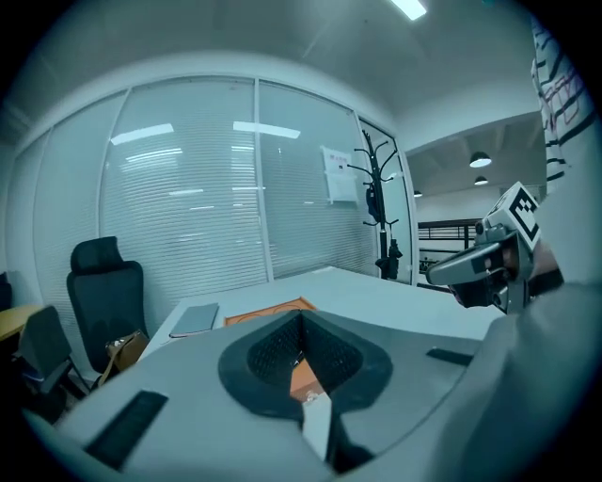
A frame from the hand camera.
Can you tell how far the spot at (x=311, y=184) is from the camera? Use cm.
The spot at (x=311, y=184) sits about 102.4 centimetres away.
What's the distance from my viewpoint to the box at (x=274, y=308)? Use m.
The camera is 0.400 metres from the box at (x=274, y=308).
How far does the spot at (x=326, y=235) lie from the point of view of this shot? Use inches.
42.7 inches, roughly.
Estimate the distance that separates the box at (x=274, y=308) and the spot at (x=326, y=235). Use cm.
About 78.0 centimetres, straight-line.
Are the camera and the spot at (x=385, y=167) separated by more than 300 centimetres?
nope
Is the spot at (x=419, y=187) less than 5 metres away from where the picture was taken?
yep
